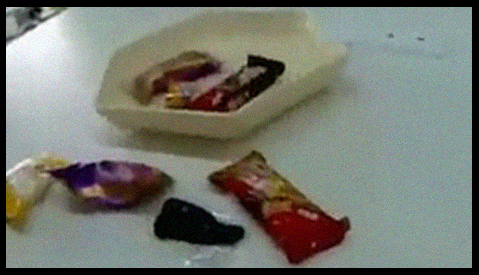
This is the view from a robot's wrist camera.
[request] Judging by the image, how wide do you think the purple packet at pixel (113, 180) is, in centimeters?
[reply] 3.0
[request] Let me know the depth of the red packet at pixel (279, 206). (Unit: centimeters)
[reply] 19.7
